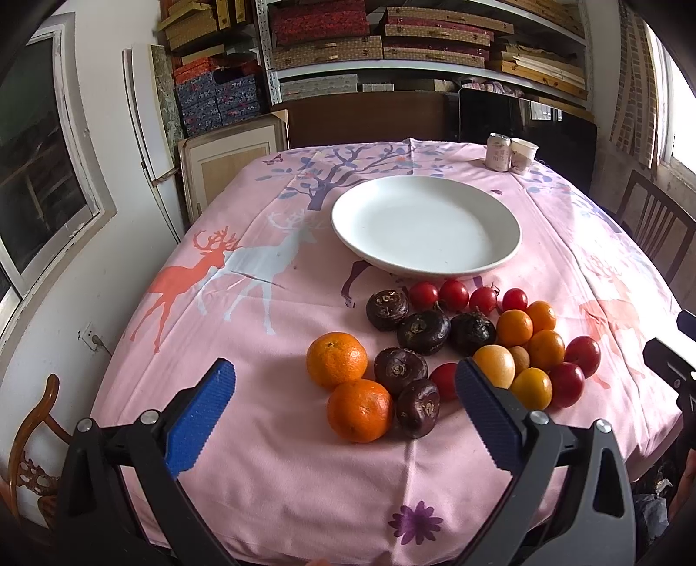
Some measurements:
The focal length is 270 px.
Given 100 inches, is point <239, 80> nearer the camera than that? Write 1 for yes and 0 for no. 1
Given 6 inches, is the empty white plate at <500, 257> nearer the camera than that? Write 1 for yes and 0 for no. 0
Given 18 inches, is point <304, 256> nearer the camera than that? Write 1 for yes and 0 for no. 1
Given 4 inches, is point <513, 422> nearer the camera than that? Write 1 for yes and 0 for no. 1
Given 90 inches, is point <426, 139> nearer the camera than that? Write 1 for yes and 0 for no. 1
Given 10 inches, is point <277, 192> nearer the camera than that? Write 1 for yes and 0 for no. 0
